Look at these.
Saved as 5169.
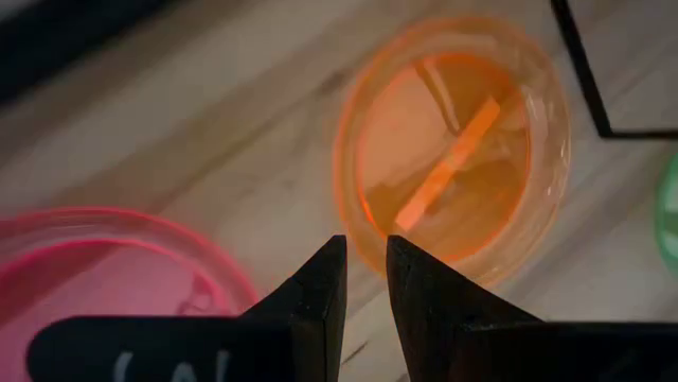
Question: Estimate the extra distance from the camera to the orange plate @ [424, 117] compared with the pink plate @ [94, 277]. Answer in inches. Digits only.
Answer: 1.5

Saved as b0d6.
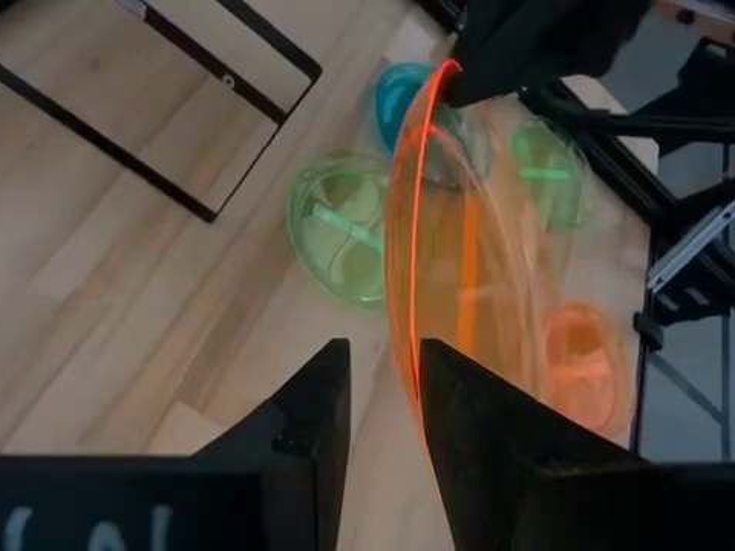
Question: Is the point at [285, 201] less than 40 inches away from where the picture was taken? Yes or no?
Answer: yes

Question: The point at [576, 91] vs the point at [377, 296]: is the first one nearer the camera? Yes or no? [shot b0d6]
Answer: no

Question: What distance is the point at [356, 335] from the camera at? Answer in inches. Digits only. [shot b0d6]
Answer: 16.7

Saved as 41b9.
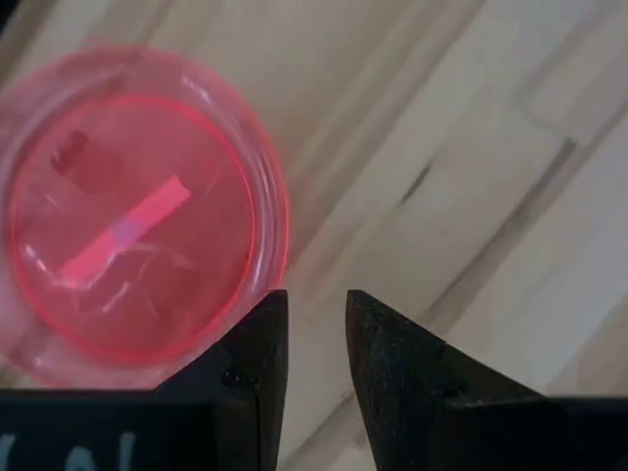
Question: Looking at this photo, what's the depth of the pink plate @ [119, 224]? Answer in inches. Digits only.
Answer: 7.4

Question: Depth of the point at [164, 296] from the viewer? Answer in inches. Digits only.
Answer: 7.3

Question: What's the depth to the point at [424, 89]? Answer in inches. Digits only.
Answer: 7.0

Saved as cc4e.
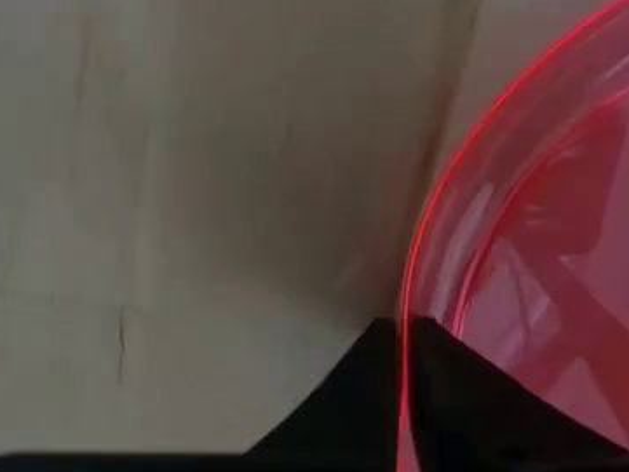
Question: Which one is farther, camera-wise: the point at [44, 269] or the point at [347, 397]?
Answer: point at [44, 269]

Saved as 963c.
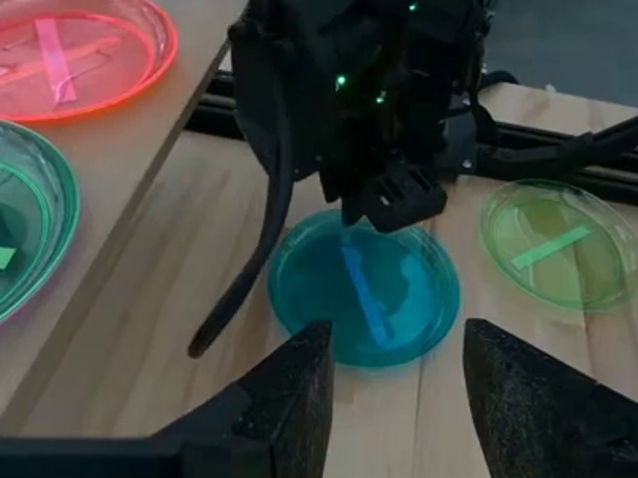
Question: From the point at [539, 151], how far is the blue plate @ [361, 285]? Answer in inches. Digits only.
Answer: 9.3

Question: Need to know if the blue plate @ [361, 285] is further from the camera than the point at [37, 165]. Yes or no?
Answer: yes

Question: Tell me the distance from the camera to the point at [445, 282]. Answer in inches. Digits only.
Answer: 16.9

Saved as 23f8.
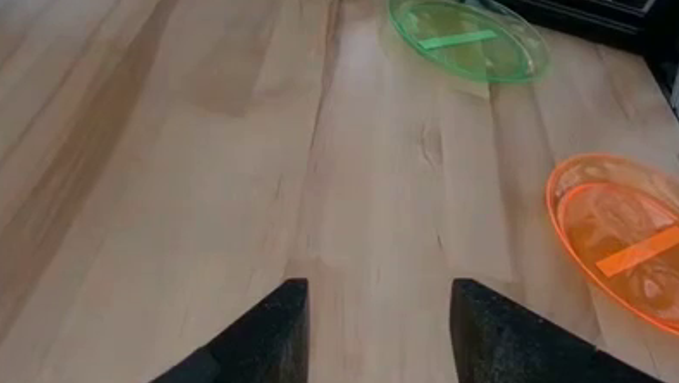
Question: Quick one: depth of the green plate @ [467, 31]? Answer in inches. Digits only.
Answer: 21.0

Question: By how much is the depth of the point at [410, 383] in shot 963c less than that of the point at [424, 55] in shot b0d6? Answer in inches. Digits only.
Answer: 8.3

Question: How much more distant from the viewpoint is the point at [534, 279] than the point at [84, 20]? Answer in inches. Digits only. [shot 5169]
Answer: 4.6

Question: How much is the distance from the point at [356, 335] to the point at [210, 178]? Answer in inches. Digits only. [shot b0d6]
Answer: 6.9

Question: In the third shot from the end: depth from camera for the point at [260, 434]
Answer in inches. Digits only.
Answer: 5.0

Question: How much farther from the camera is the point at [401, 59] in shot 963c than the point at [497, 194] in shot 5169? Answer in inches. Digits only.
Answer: 4.1

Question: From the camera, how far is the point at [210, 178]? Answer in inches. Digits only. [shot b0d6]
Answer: 15.4

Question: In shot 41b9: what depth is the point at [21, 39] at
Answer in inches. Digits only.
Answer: 7.5

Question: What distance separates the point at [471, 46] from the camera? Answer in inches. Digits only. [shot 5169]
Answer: 7.6

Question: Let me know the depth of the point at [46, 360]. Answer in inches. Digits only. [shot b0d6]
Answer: 11.7

